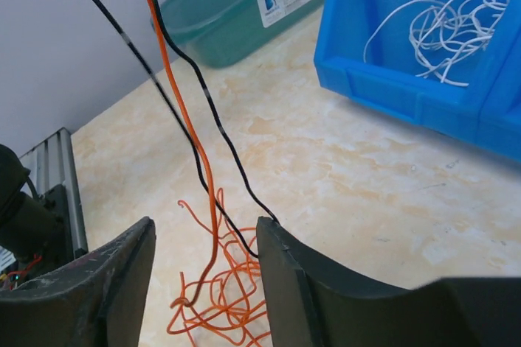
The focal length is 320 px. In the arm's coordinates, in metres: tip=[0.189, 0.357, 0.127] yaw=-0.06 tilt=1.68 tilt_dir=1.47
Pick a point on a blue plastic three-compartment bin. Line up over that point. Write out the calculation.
Blue plastic three-compartment bin: pixel (477, 113)
Where the gripper would land: (279, 319)
Error right in the image ≈ 0.157 m
Error up in the image ≈ 0.077 m
Image right, in the arm's axes = (cos(yaw), sin(yaw)) = (cos(-0.06), sin(-0.06)) = (0.998, -0.060)
Image up, in the arm's axes = (-sin(yaw), cos(yaw)) = (0.060, 0.998)
Move = error right × image right + error up × image up = 0.157 × (0.998, -0.060) + 0.077 × (0.060, 0.998) = (0.161, 0.067) m
New position = tip + move = (0.189, 0.357) + (0.161, 0.067) = (0.350, 0.424) m
Distance to move = √(0.161² + 0.067²) = 0.174 m
Lined up to begin with (within 0.02 m)? 0.174 ≥ 0.02, so no
